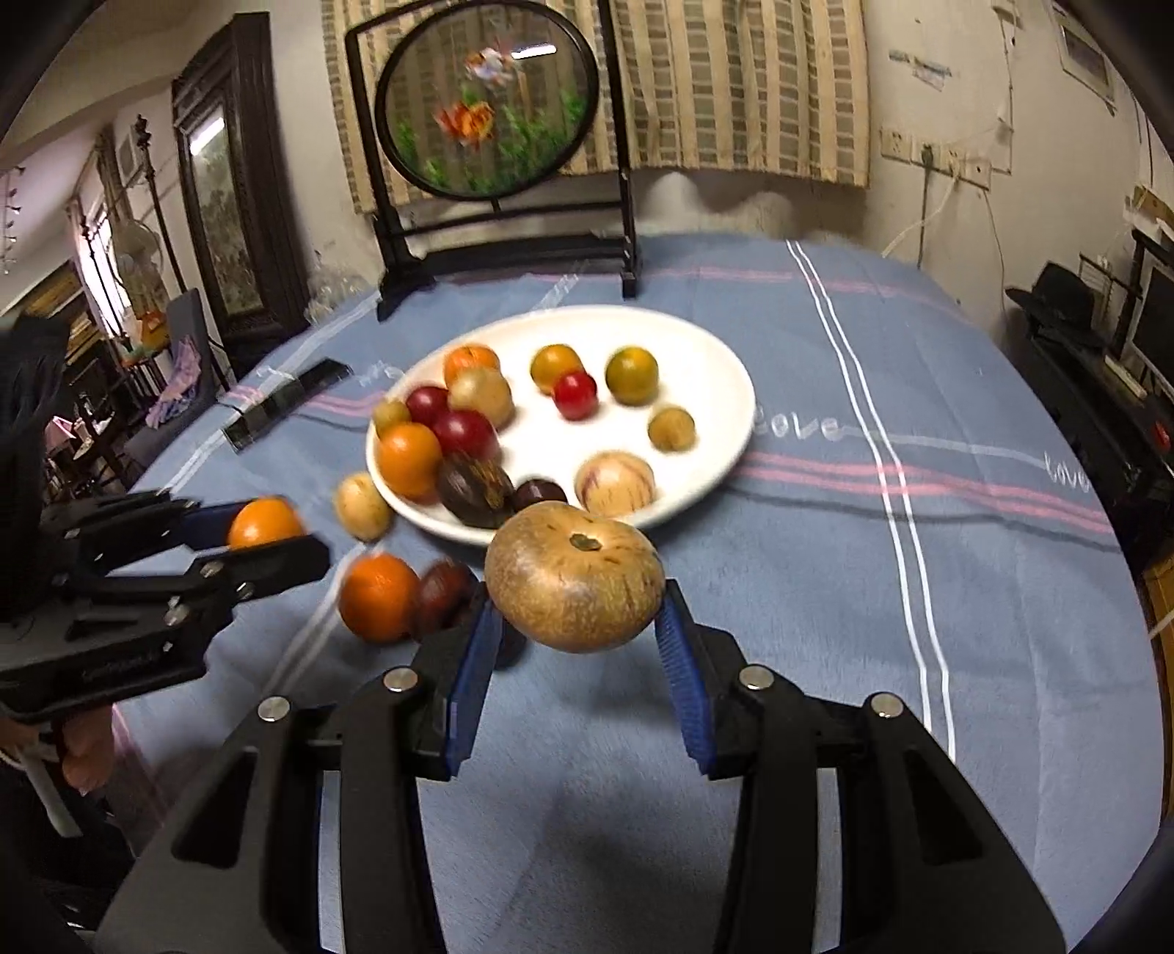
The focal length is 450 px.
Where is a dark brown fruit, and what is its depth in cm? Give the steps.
Position in the image: (475, 492)
Opposite edges: (437, 480), (510, 502)
Size in the image = sqrt((510 - 437)^2 + (502 - 480)^2) = 76 px
Physical size: about 4.0 cm
Distance from the camera = focal length * physical size / size in the image = 450 * 4.0 / 76 = 23.7 cm
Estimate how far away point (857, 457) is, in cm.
24.3
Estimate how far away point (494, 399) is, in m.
0.29
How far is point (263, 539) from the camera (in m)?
0.13
